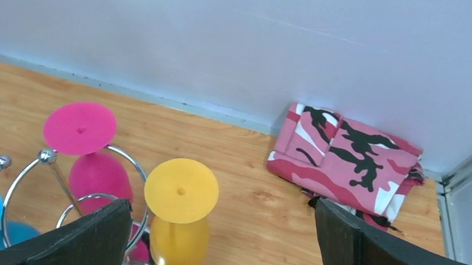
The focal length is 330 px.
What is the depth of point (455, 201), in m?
0.717
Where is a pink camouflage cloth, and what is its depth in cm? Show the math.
Location: (351, 164)
Endpoints: (281, 132), (408, 191)
Apparent size = sqrt((408 - 281)^2 + (191 - 132)^2) = 140 px
Physical size: about 25.7 cm
Depth = focal length * physical size / apparent size = 330 * 25.7 / 140 = 60.6 cm
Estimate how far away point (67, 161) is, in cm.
60.2
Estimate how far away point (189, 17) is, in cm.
56.5
